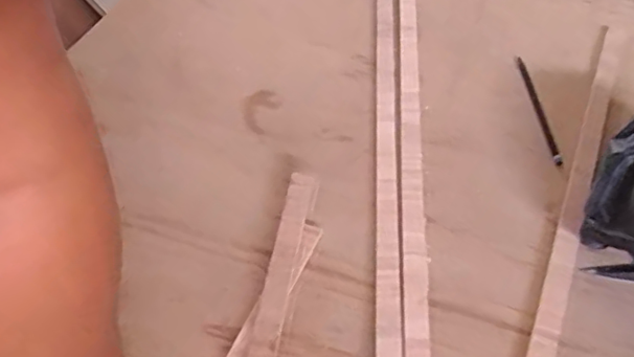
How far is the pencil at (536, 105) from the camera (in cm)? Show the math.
Opposite edges: (518, 57), (560, 167)
Real span across the line of sight ≈ 13.4 cm
Apparent span = sqrt((560 - 518)^2 + (167 - 57)^2) = 118 px
Focal length ≈ 610 px
Distance from the camera = focal length * real span / apparent span = 610 * 13.4 / 118 = 69.3 cm
